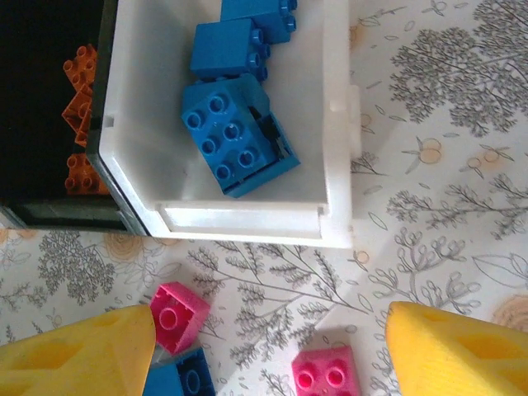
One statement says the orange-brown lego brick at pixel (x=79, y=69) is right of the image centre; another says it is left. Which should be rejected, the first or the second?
the first

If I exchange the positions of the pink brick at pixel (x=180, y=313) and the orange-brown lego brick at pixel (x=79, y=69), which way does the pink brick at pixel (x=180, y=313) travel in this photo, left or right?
left

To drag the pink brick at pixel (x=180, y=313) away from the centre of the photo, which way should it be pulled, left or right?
left

